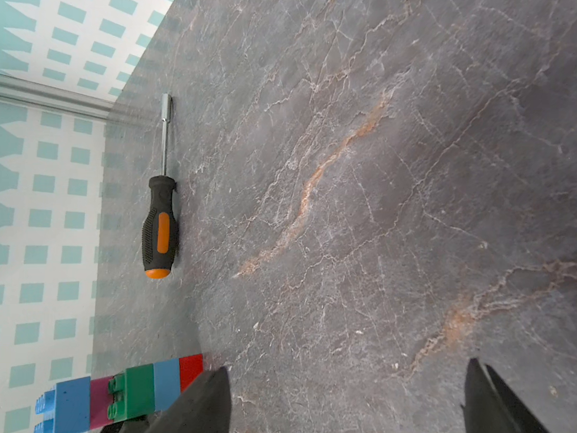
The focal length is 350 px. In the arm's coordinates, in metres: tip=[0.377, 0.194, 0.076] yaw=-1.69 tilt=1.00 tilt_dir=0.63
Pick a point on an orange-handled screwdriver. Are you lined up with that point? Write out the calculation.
Orange-handled screwdriver: at (159, 230)
Going straight down, the gripper lands at: (463, 360)
Error right in the image ≈ -0.303 m
Error up in the image ≈ 0.067 m
Image right, in the arm's axes = (cos(yaw), sin(yaw)) = (cos(-1.69), sin(-1.69)) = (-0.119, -0.993)
Image up, in the arm's axes = (-sin(yaw), cos(yaw)) = (0.993, -0.119)
Move = error right · image right + error up · image up = -0.303 · (-0.119, -0.993) + 0.067 · (0.993, -0.119) = (0.103, 0.293) m
Target = tip + move = (0.377, 0.194) + (0.103, 0.293) = (0.480, 0.487) m
Length of the move = √(0.103² + 0.293²) = 0.311 m
Lined up (within 0.02 m)? 0.311 ≥ 0.02, so no
